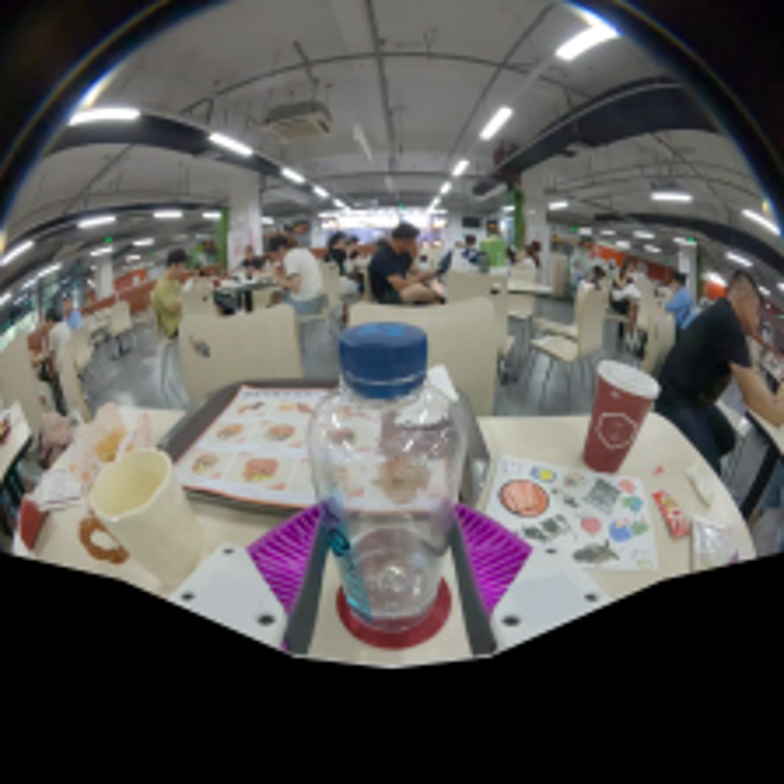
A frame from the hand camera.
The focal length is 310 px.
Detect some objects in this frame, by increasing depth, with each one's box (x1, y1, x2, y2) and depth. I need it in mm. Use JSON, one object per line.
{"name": "sticker sheet", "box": [486, 455, 658, 570], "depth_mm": 242}
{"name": "dark red paper cup", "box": [584, 360, 662, 472], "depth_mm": 258}
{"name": "sticker sheet", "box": [178, 388, 329, 508], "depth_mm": 363}
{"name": "beige chair", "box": [350, 298, 497, 416], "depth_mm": 657}
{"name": "beige chair", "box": [178, 304, 304, 402], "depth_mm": 659}
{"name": "beige chair", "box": [444, 270, 500, 304], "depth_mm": 1496}
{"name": "beige chair", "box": [532, 290, 606, 402], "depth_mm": 1680}
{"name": "beige chair", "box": [182, 287, 217, 318], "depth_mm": 1710}

